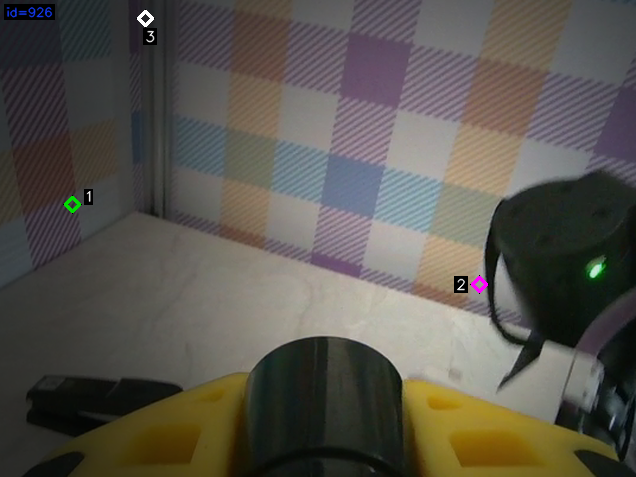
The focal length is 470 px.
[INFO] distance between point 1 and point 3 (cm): 29.4
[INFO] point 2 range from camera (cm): 72.7
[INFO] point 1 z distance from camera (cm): 65.9
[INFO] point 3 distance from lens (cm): 68.1
